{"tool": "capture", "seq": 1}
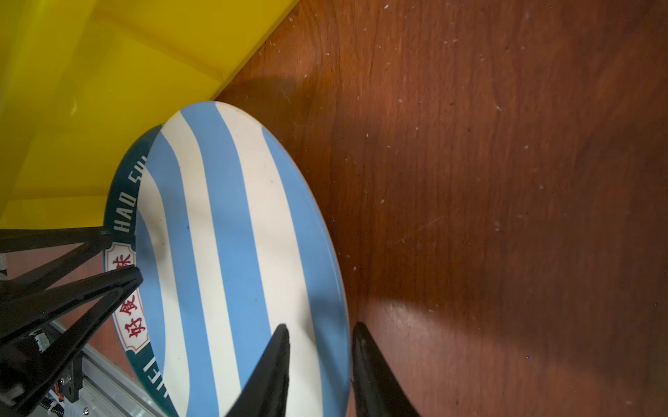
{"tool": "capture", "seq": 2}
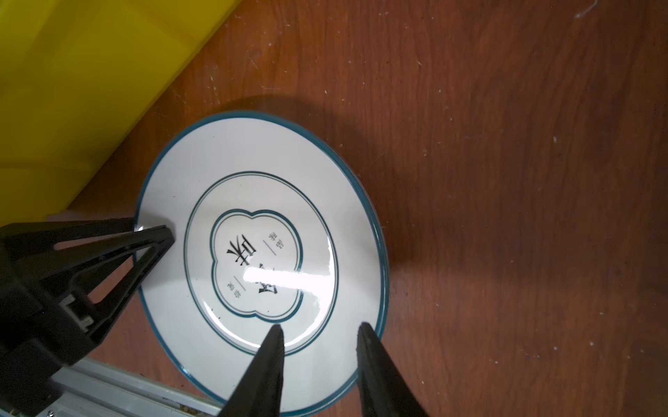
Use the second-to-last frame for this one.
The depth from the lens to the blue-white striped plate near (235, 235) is 12.4cm.
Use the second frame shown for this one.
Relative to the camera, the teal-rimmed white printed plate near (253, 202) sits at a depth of 16.8cm.
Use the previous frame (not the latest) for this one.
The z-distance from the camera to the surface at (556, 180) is 10.0cm.
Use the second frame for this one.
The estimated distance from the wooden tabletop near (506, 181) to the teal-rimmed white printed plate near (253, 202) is 16.1cm.
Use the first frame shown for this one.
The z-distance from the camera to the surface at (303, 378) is 10.1cm.
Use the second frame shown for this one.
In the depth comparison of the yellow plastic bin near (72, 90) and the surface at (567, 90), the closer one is the surface at (567, 90).
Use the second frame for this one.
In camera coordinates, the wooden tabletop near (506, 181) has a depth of 13.7cm.
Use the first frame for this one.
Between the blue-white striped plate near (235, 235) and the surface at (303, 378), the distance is 7.0cm.
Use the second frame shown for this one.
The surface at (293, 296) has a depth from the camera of 16.7cm.
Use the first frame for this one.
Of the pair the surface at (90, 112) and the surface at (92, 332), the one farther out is the surface at (92, 332).
